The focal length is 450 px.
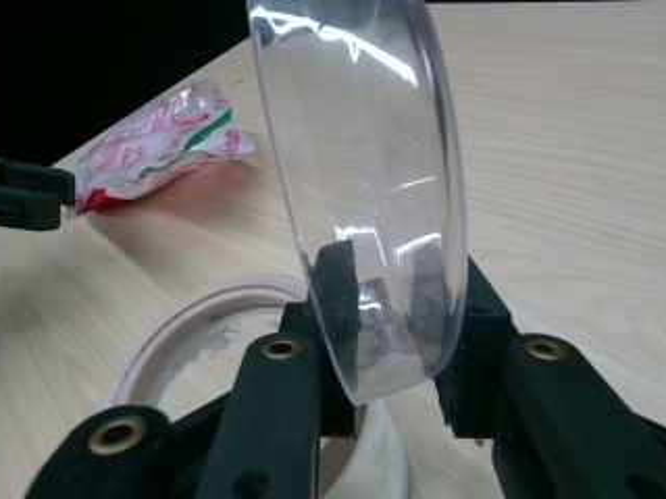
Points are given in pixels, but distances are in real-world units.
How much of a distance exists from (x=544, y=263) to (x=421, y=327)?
0.622 feet

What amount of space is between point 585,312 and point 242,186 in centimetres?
26.9

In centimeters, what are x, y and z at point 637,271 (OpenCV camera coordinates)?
(15.0, 1.1, 21.6)

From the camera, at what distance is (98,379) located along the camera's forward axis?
27.4 centimetres

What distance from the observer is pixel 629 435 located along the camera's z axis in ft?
0.171

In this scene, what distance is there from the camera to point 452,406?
8.0 centimetres

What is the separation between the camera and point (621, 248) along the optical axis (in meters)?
0.228

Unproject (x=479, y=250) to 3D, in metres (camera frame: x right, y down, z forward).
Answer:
(0.084, 0.001, 0.254)

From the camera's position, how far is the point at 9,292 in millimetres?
371

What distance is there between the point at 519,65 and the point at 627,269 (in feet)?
0.774

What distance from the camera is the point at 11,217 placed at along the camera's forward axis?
274mm

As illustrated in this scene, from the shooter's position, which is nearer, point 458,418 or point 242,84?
point 458,418

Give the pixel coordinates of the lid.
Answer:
[367, 156]

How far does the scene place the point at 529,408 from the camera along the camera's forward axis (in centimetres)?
6.1

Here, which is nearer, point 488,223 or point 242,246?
point 488,223

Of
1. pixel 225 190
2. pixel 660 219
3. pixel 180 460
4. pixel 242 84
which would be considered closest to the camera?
pixel 180 460

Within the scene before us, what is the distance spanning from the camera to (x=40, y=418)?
0.875 ft

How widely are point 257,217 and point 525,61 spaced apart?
0.268 meters
